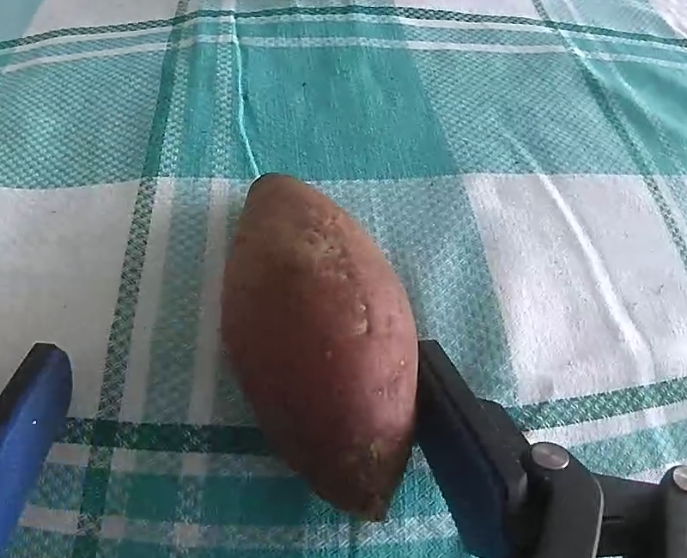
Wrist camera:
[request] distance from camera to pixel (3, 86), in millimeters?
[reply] About 176 mm.
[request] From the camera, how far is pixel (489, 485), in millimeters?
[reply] Close to 78 mm.
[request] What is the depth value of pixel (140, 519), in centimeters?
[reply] Estimated at 10.2 cm.
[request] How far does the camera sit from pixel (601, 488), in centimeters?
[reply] 7.3 cm from the camera.
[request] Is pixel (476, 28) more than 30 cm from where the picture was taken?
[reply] No
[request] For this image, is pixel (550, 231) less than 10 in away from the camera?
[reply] Yes
